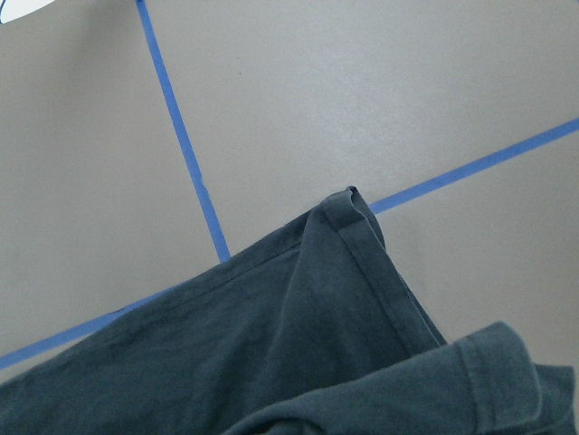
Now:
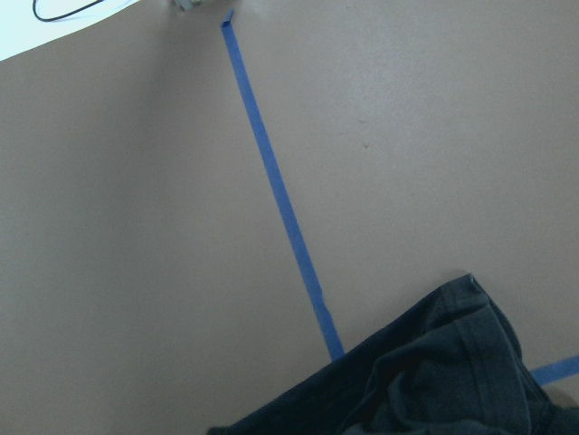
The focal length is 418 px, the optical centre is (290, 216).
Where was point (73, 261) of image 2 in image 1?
[9, 182]
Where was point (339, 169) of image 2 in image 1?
[223, 96]
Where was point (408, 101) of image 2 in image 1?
[277, 45]
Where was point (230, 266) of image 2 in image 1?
[135, 173]
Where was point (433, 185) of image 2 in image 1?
[294, 100]
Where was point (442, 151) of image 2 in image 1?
[301, 77]
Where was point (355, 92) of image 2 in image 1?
[237, 42]
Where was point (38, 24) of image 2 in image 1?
out of view
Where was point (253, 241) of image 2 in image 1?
[154, 153]
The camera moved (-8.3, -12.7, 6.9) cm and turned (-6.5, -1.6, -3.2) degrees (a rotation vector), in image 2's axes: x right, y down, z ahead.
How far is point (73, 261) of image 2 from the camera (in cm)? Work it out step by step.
In image 1: (9, 182)
Lens distortion: small
Without the rotation = (9, 182) rotated by (6.5, 1.6, 3.2) degrees = (24, 119)
Shift in y = 119 - 261 = -142 px
Pixels from centre = 119 - 216 = -97 px
Depth = (focal length · move down - pixels from centre · move ahead) / shift = (418 · (-12.7) - (-97) · 6.9) / (-142) = (-5308.6 - (-669.3)) / (-142) = -4639.3 / (-142) = 32.7 cm
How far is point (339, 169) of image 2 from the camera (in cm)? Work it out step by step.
In image 1: (223, 96)
Lens distortion: small
Without the rotation = (223, 96) rotated by (6.5, 1.6, 3.2) degrees = (241, 40)
Shift in y = 40 - 169 = -129 px
Pixels from centre = 40 - 216 = -176 px
Depth = (focal length · move down - pixels from centre · move ahead) / shift = (418 · (-12.7) - (-176) · 6.9) / (-129) = (-5308.6 - (-1214.4)) / (-129) = -4094.2 / (-129) = 31.7 cm
